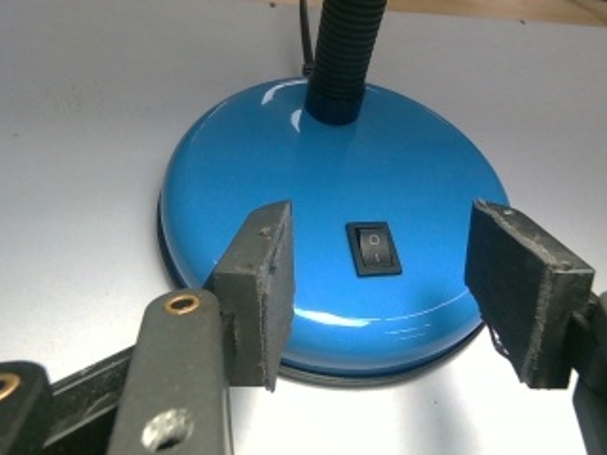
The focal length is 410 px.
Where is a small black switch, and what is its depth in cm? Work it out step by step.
Position in the image: (374, 253)
Edges: (351, 254), (394, 244)
Span in pixels = sqrt((394 - 351)^2 + (254 - 244)^2) = 44 px
True span: about 1.5 cm
Depth = focal length * true span / span in pixels = 410 * 1.5 / 44 = 14.0 cm
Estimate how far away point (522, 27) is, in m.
0.325
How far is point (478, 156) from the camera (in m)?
0.177
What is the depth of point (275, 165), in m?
0.154
